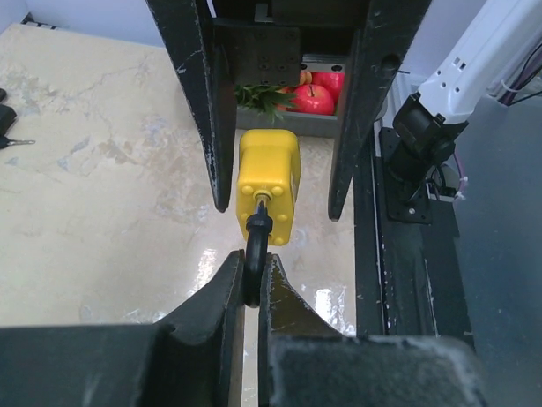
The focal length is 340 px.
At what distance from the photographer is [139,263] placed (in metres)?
0.447

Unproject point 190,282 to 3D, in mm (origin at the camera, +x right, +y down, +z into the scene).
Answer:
(-103, 102, 441)

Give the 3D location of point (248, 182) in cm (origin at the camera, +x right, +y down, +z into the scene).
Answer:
(-0.9, -0.9, 14.2)

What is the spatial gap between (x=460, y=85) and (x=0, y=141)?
65.2cm

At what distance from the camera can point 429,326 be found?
0.439 m

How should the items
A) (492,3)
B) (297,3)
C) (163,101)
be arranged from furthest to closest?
(163,101) → (492,3) → (297,3)

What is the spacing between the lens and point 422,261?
491 millimetres

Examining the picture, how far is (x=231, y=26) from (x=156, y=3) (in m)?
0.042

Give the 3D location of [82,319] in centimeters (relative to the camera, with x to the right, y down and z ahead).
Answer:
(-22.1, 13.5, 40.1)

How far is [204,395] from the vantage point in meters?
0.070

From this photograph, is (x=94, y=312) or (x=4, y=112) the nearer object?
(x=94, y=312)

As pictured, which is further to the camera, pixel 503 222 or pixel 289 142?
pixel 503 222

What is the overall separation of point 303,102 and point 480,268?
1.209 feet

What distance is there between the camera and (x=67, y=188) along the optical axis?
496mm

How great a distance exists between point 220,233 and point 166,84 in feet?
1.103

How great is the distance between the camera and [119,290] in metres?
0.424

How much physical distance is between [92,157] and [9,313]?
0.243 metres

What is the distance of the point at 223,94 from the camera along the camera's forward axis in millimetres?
171

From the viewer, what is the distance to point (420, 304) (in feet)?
1.494

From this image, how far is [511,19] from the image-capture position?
0.353 metres

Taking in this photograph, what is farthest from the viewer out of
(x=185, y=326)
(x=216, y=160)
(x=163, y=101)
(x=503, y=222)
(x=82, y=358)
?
(x=163, y=101)

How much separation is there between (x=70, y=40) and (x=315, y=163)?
0.557 meters

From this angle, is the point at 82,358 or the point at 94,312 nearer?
the point at 82,358
